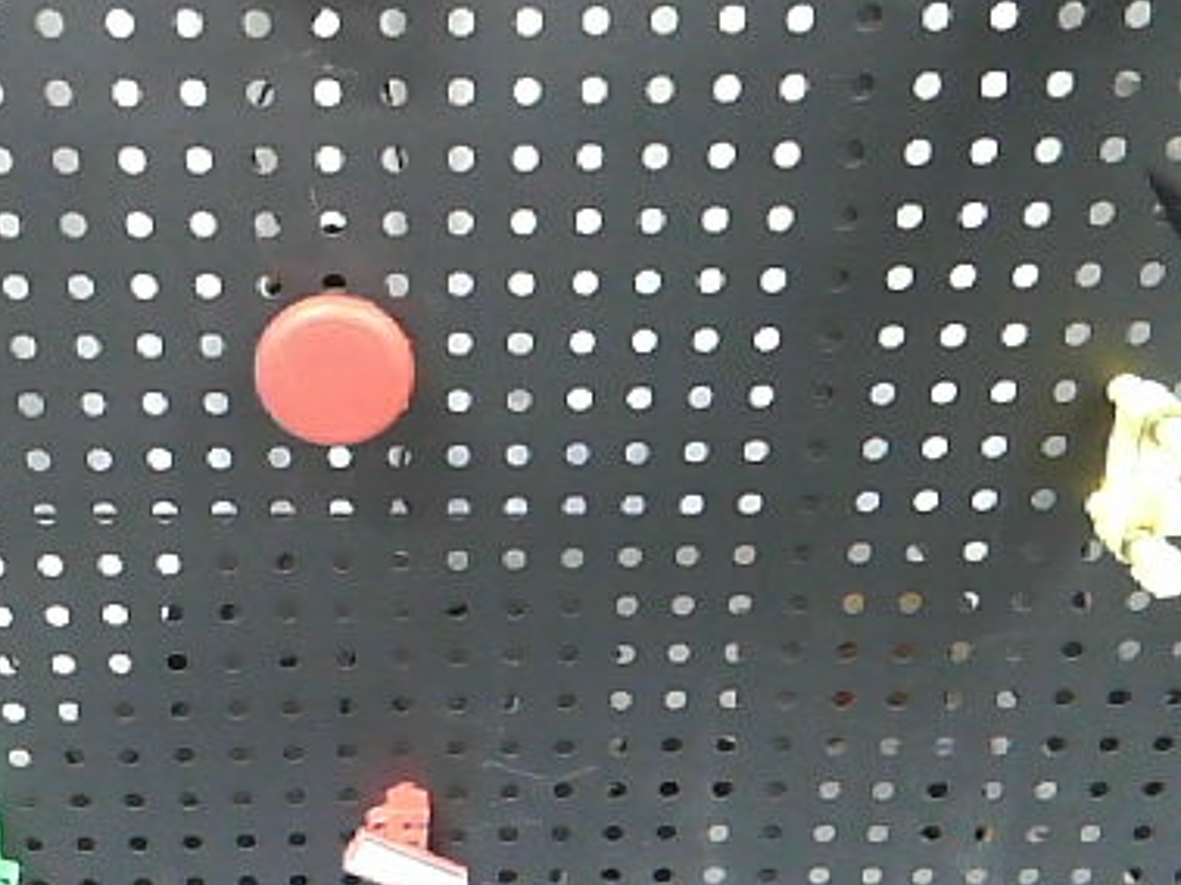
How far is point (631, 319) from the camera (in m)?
0.39
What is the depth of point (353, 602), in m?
0.42
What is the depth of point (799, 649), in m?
0.43
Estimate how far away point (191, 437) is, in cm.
40.2
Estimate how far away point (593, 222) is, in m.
0.38
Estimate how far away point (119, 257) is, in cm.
37.9
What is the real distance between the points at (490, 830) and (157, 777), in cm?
10.0
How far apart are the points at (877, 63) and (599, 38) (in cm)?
6.7
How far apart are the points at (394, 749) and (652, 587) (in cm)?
9.0
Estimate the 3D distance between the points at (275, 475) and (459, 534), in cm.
5.2
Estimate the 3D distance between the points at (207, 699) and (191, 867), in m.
0.06
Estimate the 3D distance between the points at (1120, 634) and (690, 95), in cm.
20.2
